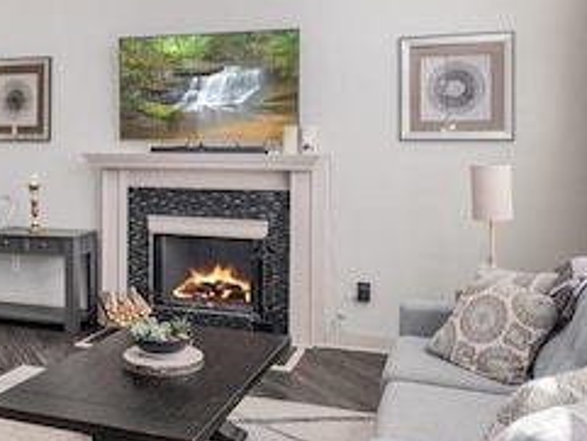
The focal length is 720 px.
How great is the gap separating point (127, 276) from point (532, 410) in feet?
12.2

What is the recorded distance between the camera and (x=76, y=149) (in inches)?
213

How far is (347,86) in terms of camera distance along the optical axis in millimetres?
4991

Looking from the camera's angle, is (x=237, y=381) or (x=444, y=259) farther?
(x=444, y=259)

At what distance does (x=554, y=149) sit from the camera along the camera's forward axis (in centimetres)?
480

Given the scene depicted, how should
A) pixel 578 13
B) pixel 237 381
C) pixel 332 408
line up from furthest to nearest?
1. pixel 578 13
2. pixel 332 408
3. pixel 237 381

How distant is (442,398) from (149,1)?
3604 millimetres

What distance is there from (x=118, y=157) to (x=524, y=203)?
273 cm

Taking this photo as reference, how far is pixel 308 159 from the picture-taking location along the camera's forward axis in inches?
191

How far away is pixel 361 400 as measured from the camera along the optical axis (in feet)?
13.3

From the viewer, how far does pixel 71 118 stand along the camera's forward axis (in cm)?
538

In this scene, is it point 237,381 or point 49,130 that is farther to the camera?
point 49,130

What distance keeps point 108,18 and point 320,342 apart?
2.82 m

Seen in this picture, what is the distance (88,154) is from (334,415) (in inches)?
104

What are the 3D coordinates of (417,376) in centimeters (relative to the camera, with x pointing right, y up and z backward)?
(47, -62, -311)

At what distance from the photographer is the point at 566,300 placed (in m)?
3.25

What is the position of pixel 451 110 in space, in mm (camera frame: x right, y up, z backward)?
(977, 722, -4867)

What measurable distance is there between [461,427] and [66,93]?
396 centimetres

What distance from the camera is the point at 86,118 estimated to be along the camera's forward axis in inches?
211

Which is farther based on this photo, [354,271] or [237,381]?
[354,271]

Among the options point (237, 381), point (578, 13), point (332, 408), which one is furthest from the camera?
point (578, 13)

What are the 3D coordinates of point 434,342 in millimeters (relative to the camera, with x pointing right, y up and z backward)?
(595, -531, -3444)

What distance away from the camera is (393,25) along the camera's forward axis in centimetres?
489
